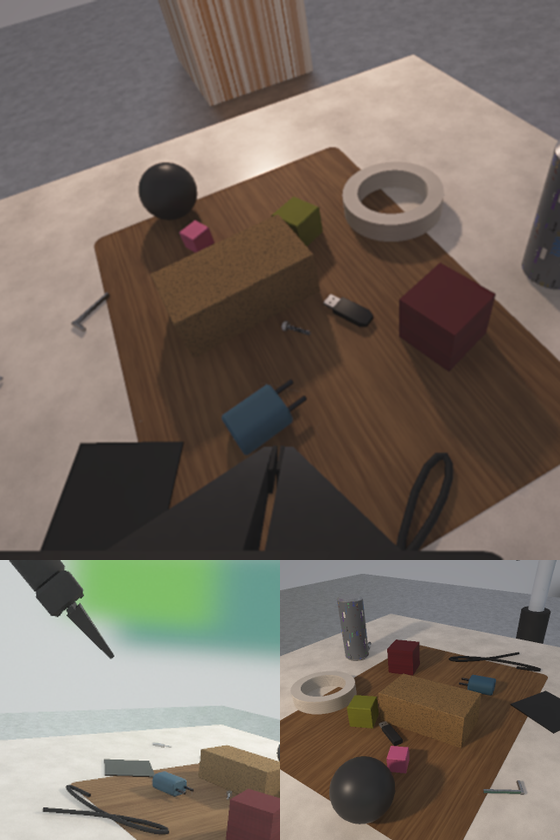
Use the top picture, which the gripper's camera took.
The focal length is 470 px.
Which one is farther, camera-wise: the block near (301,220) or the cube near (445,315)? the block
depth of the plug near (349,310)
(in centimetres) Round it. roughly 43 cm
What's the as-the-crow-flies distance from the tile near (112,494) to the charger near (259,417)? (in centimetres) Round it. roughly 12 cm
